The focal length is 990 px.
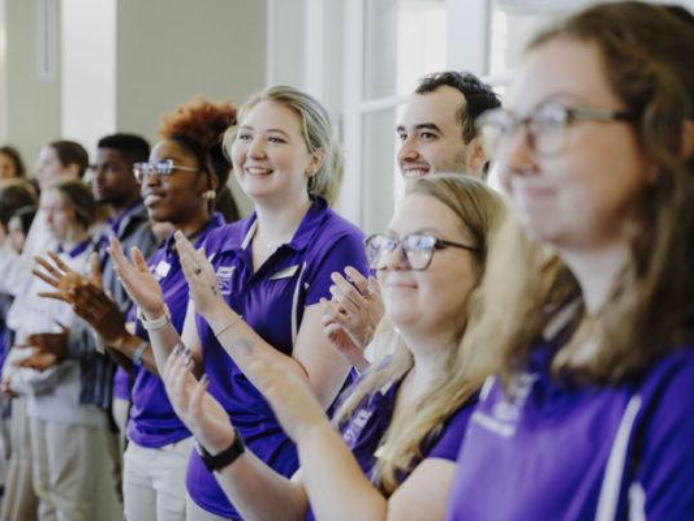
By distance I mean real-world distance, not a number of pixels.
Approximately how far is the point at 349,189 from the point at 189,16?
3.86ft

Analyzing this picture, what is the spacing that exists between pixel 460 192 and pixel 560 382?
1.77ft

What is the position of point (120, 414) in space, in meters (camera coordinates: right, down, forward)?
(-0.75, 0.51, 3.26)

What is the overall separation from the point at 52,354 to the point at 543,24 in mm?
2799

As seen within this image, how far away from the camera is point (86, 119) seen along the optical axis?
16.7 feet

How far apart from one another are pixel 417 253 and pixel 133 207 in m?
2.32

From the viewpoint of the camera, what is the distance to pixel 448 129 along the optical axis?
2043mm

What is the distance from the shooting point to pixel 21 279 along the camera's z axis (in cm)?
386

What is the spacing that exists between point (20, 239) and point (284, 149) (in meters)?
2.49

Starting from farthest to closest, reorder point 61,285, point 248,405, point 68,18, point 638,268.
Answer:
point 68,18, point 61,285, point 248,405, point 638,268

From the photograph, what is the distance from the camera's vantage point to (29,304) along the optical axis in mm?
3730

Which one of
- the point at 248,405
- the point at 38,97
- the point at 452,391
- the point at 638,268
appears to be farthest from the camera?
the point at 38,97

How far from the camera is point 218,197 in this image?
3068mm

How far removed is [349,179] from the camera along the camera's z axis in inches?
156

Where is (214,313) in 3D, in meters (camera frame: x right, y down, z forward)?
(-0.28, 0.11, 2.08)

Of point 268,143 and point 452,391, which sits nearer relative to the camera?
point 452,391

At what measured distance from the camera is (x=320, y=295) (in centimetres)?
213

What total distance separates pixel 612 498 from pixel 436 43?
250 cm

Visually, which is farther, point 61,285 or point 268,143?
point 61,285

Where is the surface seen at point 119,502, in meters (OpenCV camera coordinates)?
(-0.85, 0.90, 3.68)

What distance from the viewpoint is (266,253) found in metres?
2.28

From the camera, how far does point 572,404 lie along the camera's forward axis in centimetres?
94

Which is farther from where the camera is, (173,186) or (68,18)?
(68,18)
